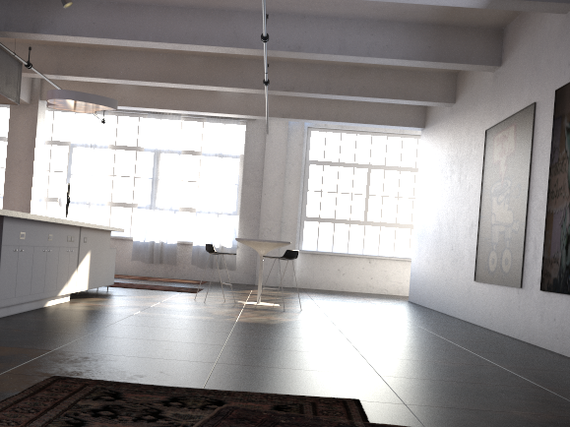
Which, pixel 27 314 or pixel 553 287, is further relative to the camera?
pixel 553 287

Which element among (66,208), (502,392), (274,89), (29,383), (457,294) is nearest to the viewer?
(29,383)

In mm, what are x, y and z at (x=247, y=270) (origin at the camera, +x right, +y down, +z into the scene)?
(-868, 1312, 20095)

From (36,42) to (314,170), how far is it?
25.9 ft

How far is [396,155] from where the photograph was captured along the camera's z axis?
20560mm

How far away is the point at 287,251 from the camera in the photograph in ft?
38.8

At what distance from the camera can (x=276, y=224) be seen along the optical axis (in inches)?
789

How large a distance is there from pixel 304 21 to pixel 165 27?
6.10 feet

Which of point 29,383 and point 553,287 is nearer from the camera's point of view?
point 29,383

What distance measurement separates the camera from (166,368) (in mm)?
5372

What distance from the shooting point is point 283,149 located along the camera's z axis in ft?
66.0

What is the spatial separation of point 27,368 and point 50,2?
7.95 metres

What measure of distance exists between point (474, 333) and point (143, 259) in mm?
10941

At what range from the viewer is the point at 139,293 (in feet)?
43.0

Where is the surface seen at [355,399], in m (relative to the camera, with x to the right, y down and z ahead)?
(0.38, 1.00, 4.64)

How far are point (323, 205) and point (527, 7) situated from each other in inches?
458

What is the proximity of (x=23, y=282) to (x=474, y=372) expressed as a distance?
4.31 metres

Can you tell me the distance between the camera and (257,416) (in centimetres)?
389

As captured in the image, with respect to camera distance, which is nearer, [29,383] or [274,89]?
[29,383]

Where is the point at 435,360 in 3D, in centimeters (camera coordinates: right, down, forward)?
(121, 119, 702)

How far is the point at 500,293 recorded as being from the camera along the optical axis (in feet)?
35.5

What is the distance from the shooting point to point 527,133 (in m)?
10.3

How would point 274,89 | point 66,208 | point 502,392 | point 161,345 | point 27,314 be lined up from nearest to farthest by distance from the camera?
1. point 502,392
2. point 161,345
3. point 27,314
4. point 274,89
5. point 66,208
